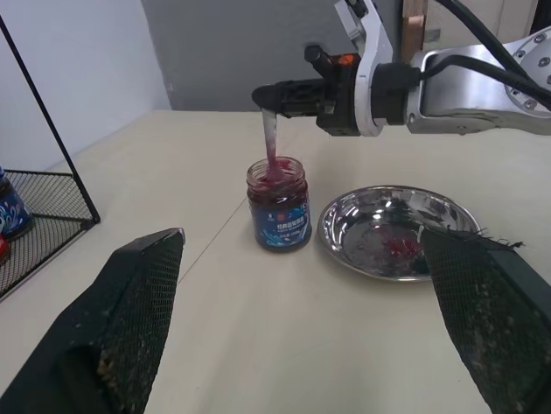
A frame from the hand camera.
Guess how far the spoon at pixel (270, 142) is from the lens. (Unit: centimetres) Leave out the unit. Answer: 32.1
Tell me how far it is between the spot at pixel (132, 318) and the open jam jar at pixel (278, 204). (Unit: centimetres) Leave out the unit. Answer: 24.1
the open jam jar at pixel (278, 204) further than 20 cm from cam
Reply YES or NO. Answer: YES.
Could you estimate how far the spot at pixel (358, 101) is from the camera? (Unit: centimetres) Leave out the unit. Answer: 25.4
